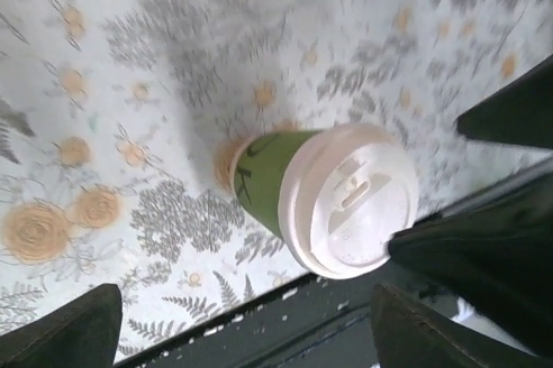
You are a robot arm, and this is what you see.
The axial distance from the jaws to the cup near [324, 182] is 9 cm.
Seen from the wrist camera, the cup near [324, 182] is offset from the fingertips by 4 cm to the right.
